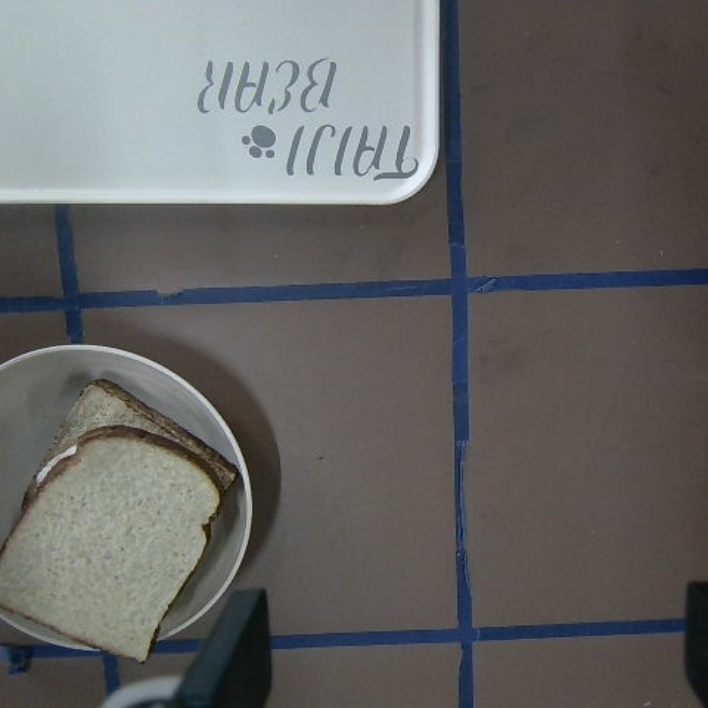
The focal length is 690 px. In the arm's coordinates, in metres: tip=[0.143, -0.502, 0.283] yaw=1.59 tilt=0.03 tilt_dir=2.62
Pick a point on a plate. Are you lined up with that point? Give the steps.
Plate: pixel (3, 424)
Where the gripper would land: (435, 404)
Offset right in the picture ≈ -0.276 m
Offset up in the picture ≈ -0.005 m
Picture right, in the arm's axes = (cos(yaw), sin(yaw)) = (cos(1.59), sin(1.59)) = (-0.019, 1.000)
Picture up, in the arm's axes = (-sin(yaw), cos(yaw)) = (-1.000, -0.019)
Move = offset right × picture right + offset up × picture up = -0.276 × (-0.019, 1.000) + (-0.005) × (-1.000, -0.019) = (0.010, -0.276) m
New position = tip + move = (0.143, -0.502) + (0.010, -0.276) = (0.153, -0.778) m
Length of the move = √(0.010² + (-0.276)²) = 0.276 m
Lined up (within 0.02 m)? 0.276 ≥ 0.02, so no
